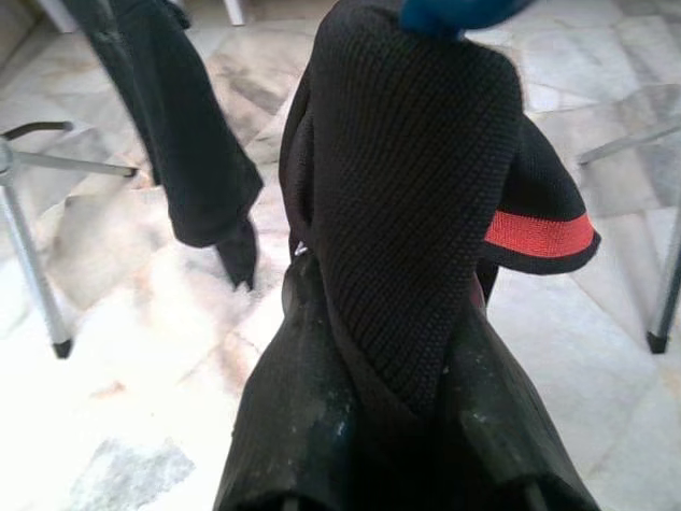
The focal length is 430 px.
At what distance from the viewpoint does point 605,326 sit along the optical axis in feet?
2.44

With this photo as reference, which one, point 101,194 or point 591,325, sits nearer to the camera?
point 591,325

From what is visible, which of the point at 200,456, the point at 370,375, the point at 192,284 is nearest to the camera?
the point at 370,375

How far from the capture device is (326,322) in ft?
0.21

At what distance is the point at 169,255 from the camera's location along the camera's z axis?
901 millimetres

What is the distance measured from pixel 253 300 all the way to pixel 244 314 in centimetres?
3.1

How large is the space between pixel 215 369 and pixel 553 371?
58.0 centimetres

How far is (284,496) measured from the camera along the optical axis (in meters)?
0.06

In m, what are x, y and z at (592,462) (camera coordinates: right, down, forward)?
(0.377, 0.310, 0.640)

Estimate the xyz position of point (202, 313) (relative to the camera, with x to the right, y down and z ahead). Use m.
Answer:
(-0.264, 0.112, 0.827)

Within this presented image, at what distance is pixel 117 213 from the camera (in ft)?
3.19

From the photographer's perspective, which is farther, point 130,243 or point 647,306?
point 130,243

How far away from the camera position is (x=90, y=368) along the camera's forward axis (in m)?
0.79

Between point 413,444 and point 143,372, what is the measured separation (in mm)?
834

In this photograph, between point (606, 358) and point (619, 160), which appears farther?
point (619, 160)

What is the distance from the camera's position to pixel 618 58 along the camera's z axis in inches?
42.17

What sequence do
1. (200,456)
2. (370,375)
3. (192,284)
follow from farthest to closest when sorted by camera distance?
(192,284) > (200,456) > (370,375)

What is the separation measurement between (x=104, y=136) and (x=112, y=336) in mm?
576

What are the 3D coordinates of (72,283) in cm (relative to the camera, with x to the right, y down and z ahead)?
(-55.6, 5.8, 88.9)

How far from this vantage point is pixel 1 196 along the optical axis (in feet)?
2.31

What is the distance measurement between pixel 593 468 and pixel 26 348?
3.315ft

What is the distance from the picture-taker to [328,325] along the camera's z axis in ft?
0.21

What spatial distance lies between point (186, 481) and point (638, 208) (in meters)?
0.97
